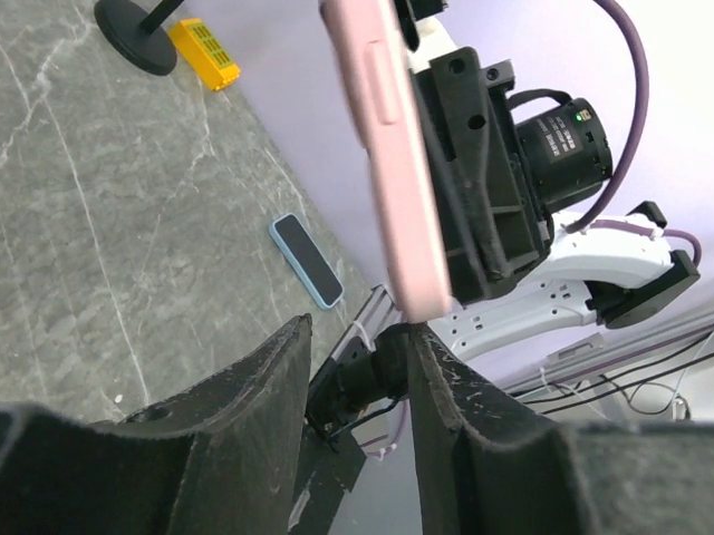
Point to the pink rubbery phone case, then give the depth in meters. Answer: x=398, y=168, 0.107 m
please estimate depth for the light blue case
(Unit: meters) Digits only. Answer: 0.722
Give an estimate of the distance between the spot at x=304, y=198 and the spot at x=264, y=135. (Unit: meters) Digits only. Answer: 0.125
